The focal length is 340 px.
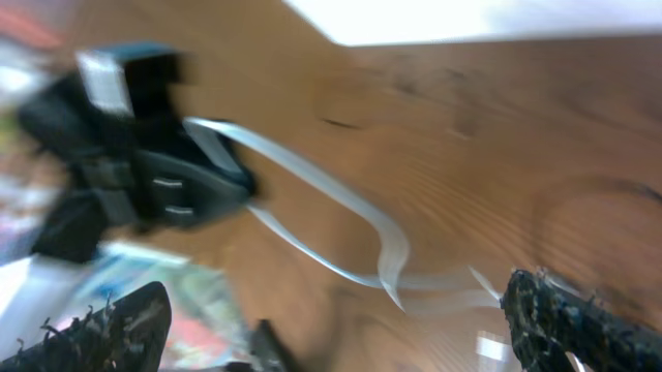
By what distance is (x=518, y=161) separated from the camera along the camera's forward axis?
1.598 ft

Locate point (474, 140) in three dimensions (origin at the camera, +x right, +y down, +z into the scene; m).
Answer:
(0.243, -0.074, 0.555)

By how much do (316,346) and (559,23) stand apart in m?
0.68

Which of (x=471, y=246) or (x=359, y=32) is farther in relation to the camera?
(x=359, y=32)

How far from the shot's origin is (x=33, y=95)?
0.786 feet

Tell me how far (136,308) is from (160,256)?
41.07 inches

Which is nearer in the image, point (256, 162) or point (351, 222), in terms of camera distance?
point (351, 222)

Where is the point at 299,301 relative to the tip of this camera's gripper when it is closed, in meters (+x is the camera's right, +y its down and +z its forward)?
(-0.062, 0.219, 0.633)

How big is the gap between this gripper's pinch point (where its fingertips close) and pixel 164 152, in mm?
169

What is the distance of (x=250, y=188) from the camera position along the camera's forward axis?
7.96 inches

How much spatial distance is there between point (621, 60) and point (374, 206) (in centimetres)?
42.4

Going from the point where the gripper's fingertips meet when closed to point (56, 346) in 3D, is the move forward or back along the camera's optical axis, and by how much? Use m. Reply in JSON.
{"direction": "back", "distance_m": 0.034}

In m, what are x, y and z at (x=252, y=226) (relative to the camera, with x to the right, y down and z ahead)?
(-0.225, 0.127, 1.009)

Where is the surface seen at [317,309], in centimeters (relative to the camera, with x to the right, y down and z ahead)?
(-2.2, 25.4, 68.1)

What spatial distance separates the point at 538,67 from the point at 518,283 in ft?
1.81

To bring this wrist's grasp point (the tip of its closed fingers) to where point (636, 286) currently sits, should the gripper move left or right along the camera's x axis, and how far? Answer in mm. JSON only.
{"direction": "right", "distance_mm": 322}

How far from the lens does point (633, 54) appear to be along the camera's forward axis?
0.43 m

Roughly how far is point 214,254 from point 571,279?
95.6 cm

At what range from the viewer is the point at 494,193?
496mm

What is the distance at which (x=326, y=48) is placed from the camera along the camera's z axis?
3.378 ft

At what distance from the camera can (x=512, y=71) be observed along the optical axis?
0.55 meters

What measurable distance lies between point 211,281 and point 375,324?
72.1cm

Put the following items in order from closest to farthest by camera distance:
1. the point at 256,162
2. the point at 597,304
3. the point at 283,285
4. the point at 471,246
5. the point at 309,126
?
the point at 597,304, the point at 471,246, the point at 283,285, the point at 309,126, the point at 256,162

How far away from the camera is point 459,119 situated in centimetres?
59.2

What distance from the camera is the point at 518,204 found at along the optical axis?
465 millimetres

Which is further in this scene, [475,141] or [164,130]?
[475,141]

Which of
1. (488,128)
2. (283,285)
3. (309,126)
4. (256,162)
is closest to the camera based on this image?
(488,128)
